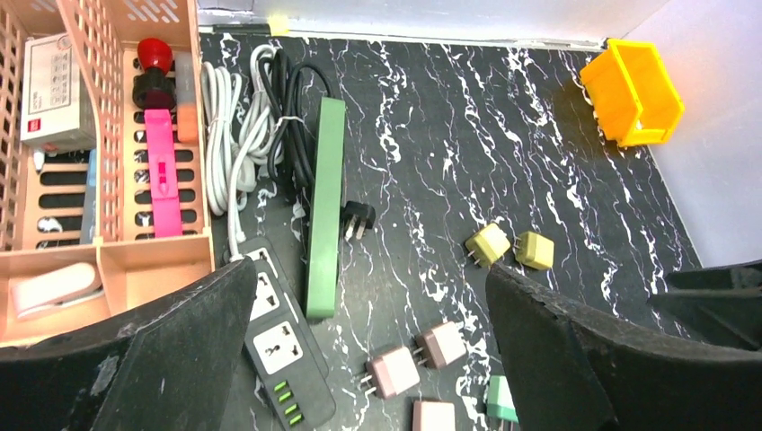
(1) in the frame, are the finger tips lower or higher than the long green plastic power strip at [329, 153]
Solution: Lower.
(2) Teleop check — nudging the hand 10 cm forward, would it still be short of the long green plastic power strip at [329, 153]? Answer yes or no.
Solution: Yes.
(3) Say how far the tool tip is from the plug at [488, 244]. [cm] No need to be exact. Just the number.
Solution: 38
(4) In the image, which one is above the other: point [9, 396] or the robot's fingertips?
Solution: The robot's fingertips.
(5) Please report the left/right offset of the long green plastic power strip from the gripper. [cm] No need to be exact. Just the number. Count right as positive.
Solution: -5
